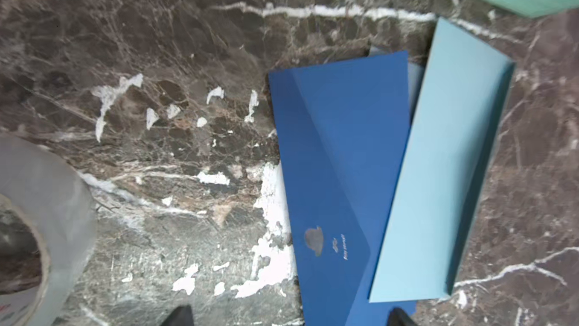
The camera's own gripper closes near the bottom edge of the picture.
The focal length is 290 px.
### The envelope at (342, 103) is on the left or the right of the end effector?
right

### What is the projected distance from the fingertips to the envelope at (342, 103) along the approach direction, in cm? Digits only.
13.6

### How far is the envelope at (342, 103) displaced vertically from the end effector's aim, in the end effector frame, in cm?
up by 3.0

